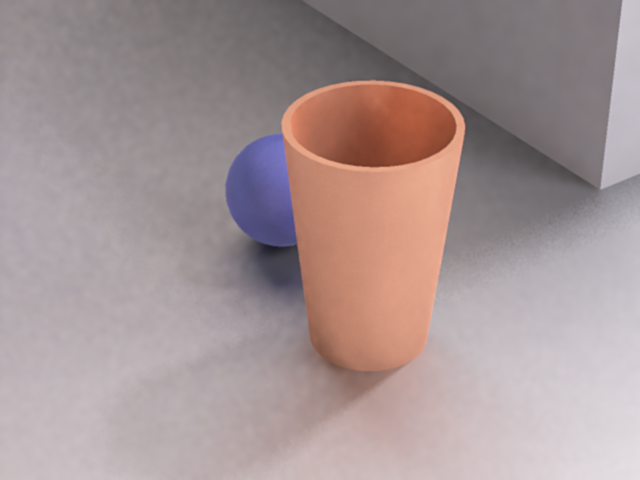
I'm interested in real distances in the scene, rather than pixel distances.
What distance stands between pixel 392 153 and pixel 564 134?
0.468 feet

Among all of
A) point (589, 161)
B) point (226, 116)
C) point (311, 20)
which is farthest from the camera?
point (311, 20)

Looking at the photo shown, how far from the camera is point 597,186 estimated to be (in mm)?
716

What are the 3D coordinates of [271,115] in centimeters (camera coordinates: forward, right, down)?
(77.1, -2.4, -6.0)

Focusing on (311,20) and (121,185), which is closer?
(121,185)

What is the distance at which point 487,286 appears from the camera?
652 millimetres

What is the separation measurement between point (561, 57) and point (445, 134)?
0.143 metres

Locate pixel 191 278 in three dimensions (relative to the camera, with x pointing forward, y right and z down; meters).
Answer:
(0.657, -0.053, 0.016)

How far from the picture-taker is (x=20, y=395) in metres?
0.594

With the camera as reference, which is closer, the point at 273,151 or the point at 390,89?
the point at 390,89

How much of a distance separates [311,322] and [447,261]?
0.276ft

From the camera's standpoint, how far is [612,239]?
681 mm

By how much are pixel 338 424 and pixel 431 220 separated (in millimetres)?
82

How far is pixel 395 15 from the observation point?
0.806 metres

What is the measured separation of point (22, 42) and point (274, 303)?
0.886ft

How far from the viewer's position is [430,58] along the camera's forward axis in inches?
31.21

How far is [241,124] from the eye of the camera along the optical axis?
2.504 feet

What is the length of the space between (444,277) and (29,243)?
177 mm

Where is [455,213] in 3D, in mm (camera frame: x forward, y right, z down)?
(698, 60, -12)

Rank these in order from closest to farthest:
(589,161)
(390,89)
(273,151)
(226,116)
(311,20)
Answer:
(390,89)
(273,151)
(589,161)
(226,116)
(311,20)

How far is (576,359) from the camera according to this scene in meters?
0.612

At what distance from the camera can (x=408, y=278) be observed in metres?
0.580

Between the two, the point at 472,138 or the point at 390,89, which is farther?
the point at 472,138
